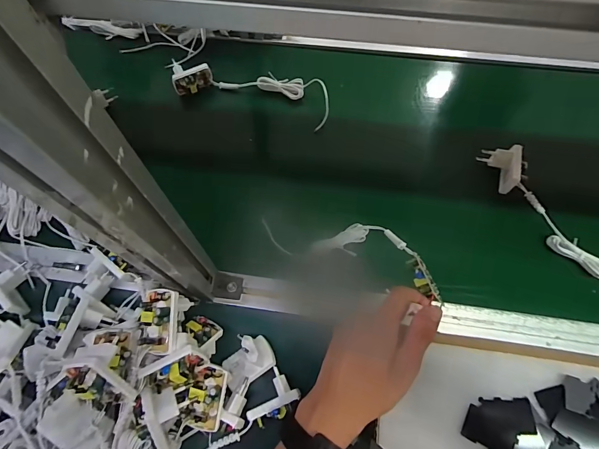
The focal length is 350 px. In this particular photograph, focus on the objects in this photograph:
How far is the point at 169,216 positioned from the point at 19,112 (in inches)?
5.59

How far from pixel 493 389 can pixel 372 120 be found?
53.5 centimetres

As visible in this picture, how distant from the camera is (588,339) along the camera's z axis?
0.441 meters

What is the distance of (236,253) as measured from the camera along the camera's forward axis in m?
0.674

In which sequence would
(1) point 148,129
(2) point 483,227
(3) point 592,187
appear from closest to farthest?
(1) point 148,129 → (3) point 592,187 → (2) point 483,227

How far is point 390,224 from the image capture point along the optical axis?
80.5 cm

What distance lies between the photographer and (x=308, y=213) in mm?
753

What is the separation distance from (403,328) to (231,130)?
444 millimetres

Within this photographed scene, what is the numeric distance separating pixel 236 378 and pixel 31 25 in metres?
0.359

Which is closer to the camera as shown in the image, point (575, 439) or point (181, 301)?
point (181, 301)

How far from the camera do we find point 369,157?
0.771m

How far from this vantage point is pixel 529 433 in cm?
38.2

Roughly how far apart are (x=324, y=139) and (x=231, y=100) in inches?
8.63

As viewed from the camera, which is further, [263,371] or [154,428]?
[263,371]

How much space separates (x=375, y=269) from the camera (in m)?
0.767

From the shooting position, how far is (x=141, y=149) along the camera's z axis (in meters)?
0.481

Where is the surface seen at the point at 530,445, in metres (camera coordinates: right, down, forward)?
(0.237, 0.229, 0.377)

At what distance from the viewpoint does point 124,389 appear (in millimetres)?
298

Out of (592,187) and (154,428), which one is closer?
(154,428)

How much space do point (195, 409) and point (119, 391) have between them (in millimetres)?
80

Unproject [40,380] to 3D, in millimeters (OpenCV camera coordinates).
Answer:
(-262, 158, 331)

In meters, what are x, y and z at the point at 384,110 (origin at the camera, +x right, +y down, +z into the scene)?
(0.175, -0.242, 0.744)

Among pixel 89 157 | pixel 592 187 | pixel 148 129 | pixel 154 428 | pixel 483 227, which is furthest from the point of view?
pixel 483 227
